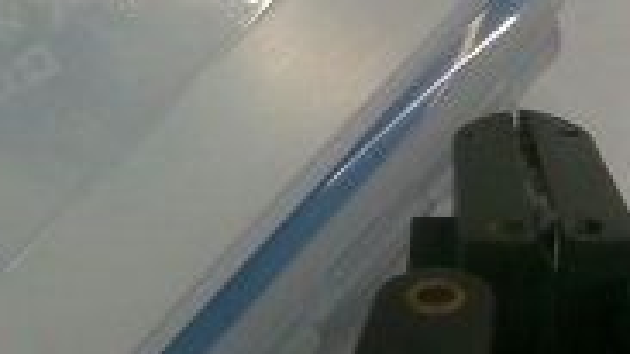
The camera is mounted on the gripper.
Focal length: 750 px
the point at column 559, row 211 z-depth (centimetres) = 8.1
how much farther the point at column 614, row 115 is than the point at column 407, row 311 (centimetres) = 9.1
which farther the point at column 624, row 259 vs the point at column 559, row 56 = point at column 559, row 56
